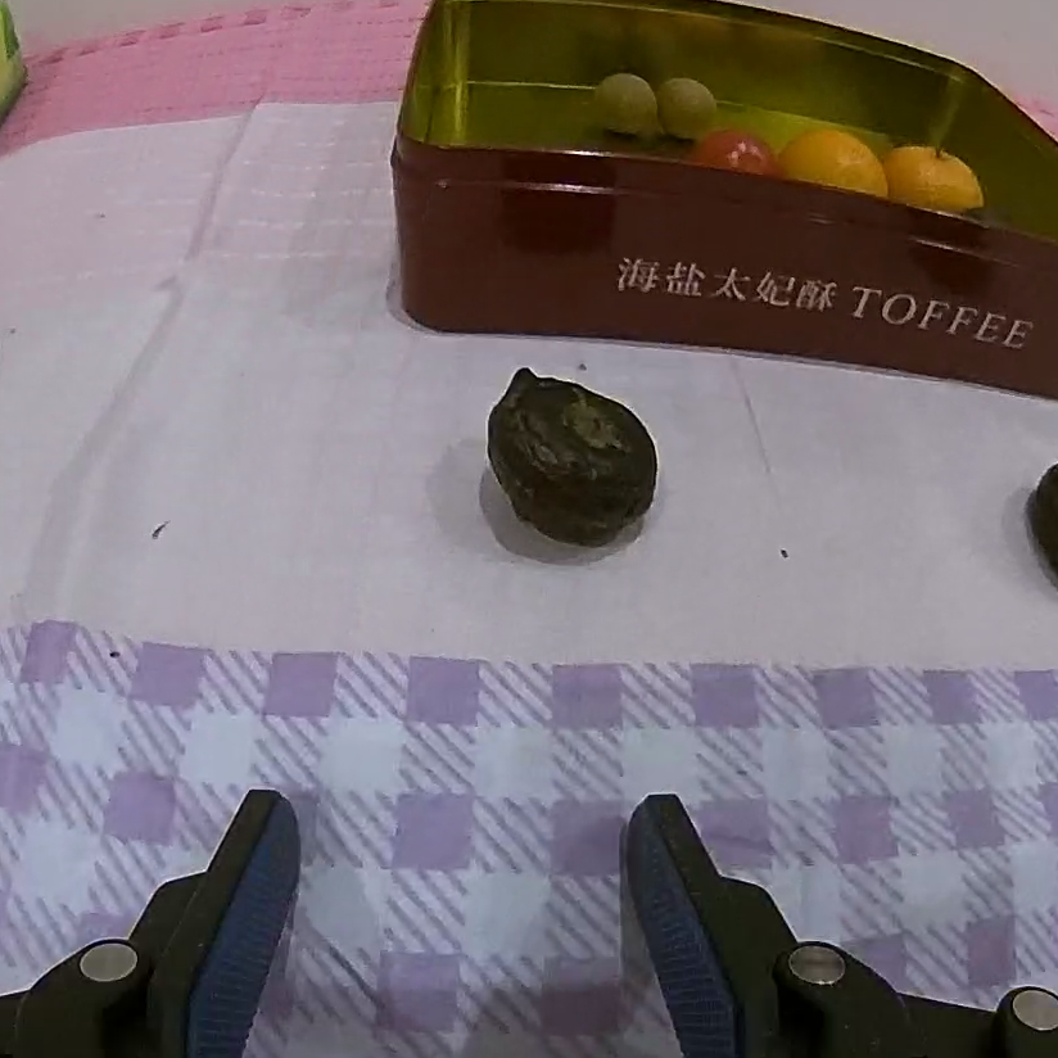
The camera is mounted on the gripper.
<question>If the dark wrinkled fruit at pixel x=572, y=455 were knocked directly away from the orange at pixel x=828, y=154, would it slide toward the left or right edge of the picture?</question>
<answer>left</answer>
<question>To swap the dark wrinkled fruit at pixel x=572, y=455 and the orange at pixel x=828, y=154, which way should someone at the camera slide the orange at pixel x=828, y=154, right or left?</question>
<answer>left</answer>
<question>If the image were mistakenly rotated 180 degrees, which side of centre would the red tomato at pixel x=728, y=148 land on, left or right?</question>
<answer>left</answer>
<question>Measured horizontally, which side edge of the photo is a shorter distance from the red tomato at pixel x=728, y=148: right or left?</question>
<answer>right</answer>
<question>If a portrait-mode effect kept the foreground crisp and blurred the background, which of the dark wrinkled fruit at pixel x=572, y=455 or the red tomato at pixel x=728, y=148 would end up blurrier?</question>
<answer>the red tomato</answer>
